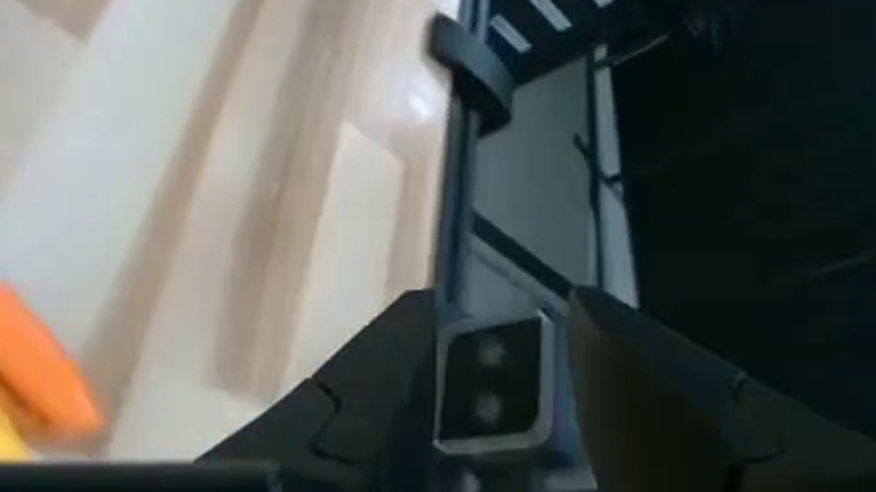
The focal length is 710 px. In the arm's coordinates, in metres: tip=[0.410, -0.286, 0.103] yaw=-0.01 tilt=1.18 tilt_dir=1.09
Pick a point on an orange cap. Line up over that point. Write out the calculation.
Orange cap: pixel (12, 343)
Spot straight below the gripper: (152, 458)
Gap right in the image ≈ -0.041 m
Gap up in the image ≈ 0.014 m
Image right, in the arm's axes = (cos(yaw), sin(yaw)) = (cos(-0.01), sin(-0.01)) = (1.000, -0.010)
Image up, in the arm's axes = (-sin(yaw), cos(yaw)) = (0.010, 1.000)
Move = gap right · image right + gap up · image up = -0.041 · (1.000, -0.010) + 0.014 · (0.010, 1.000) = (-0.041, 0.014) m
New position = tip + move = (0.410, -0.286) + (-0.041, 0.014) = (0.369, -0.272) m
Distance to move = √((-0.041)² + 0.014²) = 0.043 m
Lined up before moving (within 0.02 m)? 0.043 ≥ 0.02, so no
